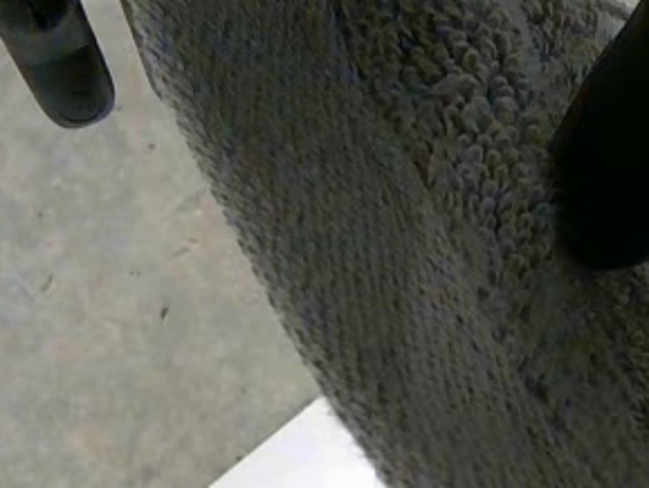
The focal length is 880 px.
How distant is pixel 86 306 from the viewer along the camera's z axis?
535mm

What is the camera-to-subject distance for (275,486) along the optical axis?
0.456 m

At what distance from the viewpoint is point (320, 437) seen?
48.8 centimetres

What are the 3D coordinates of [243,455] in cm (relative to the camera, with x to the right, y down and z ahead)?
(-5.0, 13.2, 55.0)

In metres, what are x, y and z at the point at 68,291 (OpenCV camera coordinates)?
(-0.146, 0.029, 0.533)

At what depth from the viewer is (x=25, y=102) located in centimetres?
53.6

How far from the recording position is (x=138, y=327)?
0.541 meters

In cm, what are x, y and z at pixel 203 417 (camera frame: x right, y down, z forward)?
(-7.3, 10.7, 54.7)

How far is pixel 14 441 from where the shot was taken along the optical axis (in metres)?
0.520

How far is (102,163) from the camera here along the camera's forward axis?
21.40 inches

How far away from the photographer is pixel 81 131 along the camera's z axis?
0.543 meters

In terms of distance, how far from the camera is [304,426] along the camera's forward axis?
52.6cm
